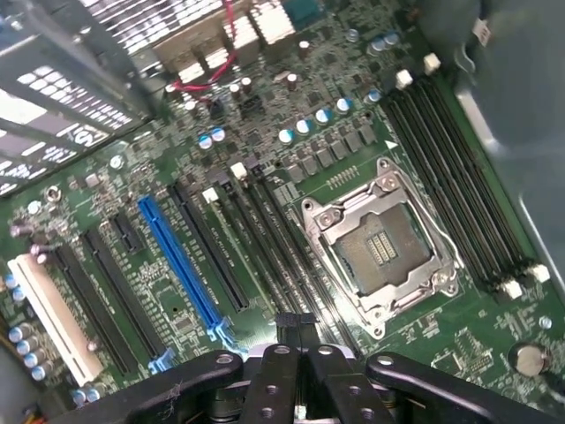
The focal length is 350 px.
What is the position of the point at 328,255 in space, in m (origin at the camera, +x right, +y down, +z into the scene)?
(0.030, 0.026, 0.225)

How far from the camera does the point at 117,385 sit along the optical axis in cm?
22.2

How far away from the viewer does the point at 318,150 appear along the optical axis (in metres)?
0.222

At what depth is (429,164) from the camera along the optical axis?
22.7 centimetres

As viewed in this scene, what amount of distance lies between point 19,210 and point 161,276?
0.099 metres

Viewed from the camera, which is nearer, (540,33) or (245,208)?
(540,33)

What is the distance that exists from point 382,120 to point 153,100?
147 mm

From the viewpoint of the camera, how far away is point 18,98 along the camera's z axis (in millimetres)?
136

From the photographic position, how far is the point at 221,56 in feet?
0.675

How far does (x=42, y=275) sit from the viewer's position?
212 mm

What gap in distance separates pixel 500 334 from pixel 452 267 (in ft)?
0.190

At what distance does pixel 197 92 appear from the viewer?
219 mm

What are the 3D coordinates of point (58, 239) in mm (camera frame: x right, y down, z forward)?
(-142, 15, 219)

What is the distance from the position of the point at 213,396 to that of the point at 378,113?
0.634 ft

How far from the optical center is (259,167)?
208 mm

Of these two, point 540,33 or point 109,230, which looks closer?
point 540,33

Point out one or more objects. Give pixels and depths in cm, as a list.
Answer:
- CPU socket (380, 243): 22.5 cm
